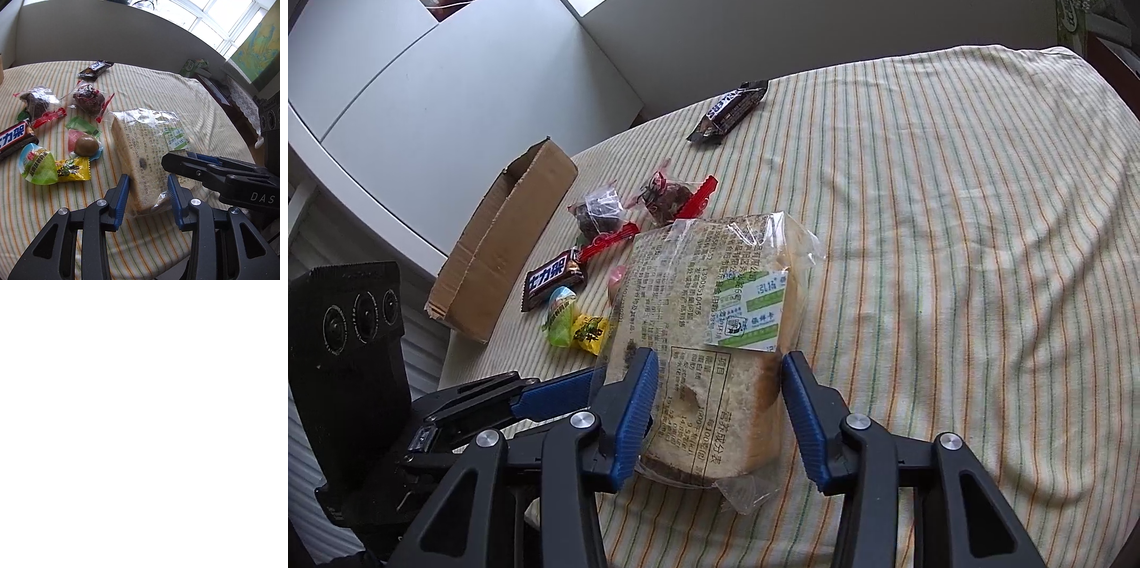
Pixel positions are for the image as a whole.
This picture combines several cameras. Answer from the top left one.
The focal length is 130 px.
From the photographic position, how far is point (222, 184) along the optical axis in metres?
0.074

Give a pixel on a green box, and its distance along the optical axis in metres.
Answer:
[192, 65], 0.768 metres

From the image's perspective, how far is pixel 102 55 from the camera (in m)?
0.610

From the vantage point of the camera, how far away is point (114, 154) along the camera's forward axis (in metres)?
0.160

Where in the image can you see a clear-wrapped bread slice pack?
[145, 146]

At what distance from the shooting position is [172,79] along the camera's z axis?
0.363 meters

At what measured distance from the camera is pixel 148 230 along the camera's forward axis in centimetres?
11.8

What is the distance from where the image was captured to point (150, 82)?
0.988 ft

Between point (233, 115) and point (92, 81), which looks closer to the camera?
point (92, 81)

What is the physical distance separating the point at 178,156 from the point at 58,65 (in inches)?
12.07

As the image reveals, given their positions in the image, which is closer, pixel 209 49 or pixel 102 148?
pixel 102 148

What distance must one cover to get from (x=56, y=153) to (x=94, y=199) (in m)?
0.068

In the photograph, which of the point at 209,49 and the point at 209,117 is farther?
the point at 209,49

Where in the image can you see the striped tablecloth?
(44, 215)

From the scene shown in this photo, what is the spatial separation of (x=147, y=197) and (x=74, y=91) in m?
0.175

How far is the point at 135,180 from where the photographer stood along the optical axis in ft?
0.369

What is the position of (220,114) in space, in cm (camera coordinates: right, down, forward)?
(24.9, -8.2, 35.0)

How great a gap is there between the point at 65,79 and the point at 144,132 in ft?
0.640

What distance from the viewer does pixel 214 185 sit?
82mm

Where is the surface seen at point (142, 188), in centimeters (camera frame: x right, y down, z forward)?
(0.2, 4.3, 11.1)
